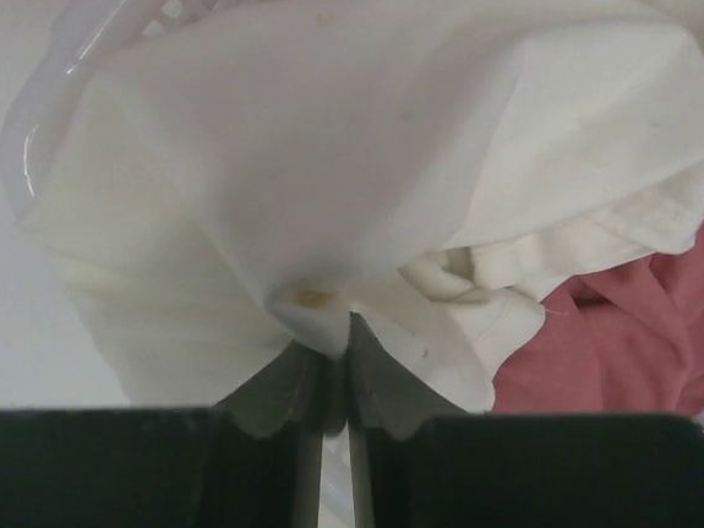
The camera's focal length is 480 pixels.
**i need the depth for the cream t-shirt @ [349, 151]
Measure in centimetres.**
13.9 cm

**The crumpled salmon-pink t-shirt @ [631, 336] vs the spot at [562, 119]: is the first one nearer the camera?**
no

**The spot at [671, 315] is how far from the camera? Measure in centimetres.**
22.9 cm

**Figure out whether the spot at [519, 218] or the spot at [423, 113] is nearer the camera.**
the spot at [423, 113]

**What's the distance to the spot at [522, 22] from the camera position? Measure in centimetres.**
15.5 cm

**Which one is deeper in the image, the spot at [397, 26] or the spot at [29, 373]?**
the spot at [29, 373]

